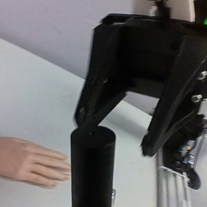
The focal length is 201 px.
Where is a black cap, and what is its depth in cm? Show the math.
Position in the image: (92, 173)
Opposite edges: (71, 173), (113, 173)
Span in the image = 113 - 71 = 42 px
Physical span ≈ 1.5 cm
Distance from the camera = focal length · physical span / span in the image = 201 · 1.5 / 42 = 7.2 cm
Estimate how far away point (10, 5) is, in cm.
63.3
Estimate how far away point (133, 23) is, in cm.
14.3
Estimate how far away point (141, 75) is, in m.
0.161
